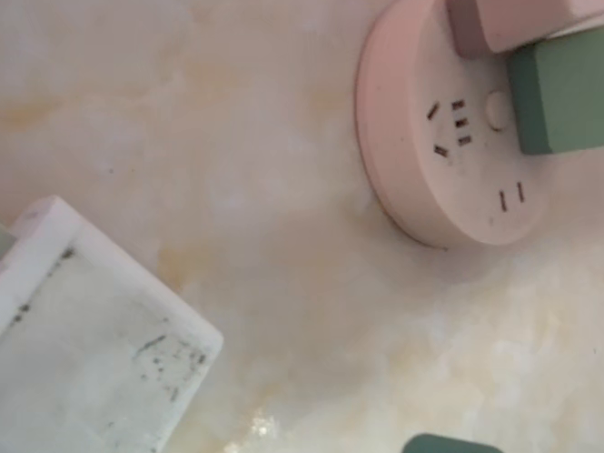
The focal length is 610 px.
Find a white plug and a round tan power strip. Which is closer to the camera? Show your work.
White plug: pixel (58, 367), depth ≈ 13.9 cm
Round tan power strip: pixel (458, 181), depth ≈ 22.8 cm
Depths: 13.9 < 22.8
Answer: white plug
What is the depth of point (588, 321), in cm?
34.1
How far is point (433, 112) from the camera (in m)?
0.218
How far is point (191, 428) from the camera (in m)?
0.193
